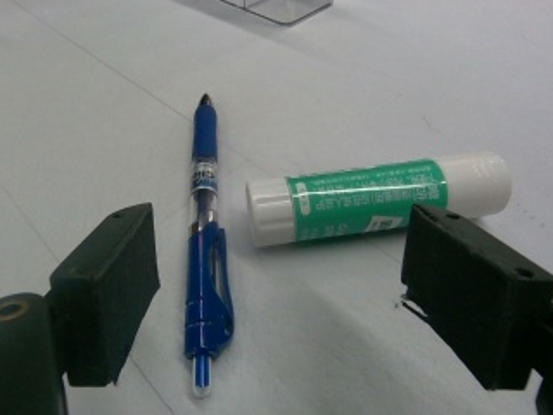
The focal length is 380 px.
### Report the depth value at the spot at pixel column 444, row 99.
8.5 in

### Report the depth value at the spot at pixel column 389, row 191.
5.5 in

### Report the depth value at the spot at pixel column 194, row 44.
10.0 in

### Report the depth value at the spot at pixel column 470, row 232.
3.3 in

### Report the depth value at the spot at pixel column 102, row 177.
6.8 in

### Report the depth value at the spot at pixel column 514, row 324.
2.7 in

